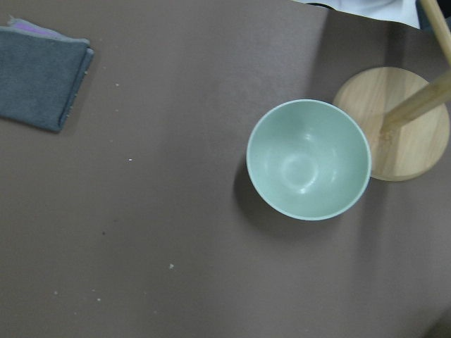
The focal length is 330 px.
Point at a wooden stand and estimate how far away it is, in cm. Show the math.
Location: (392, 102)
Edge pixels: (389, 180), (393, 68)
Apparent size = sqrt((393 - 389)^2 + (180 - 68)^2) = 112 px
Real size: about 14.9 cm
Depth = focal length * real size / apparent size = 330 * 14.9 / 112 = 43.9 cm
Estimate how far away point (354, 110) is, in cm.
41.2
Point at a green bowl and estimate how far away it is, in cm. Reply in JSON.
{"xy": [309, 156], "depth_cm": 39.7}
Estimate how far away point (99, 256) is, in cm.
37.9
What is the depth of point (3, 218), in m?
0.385
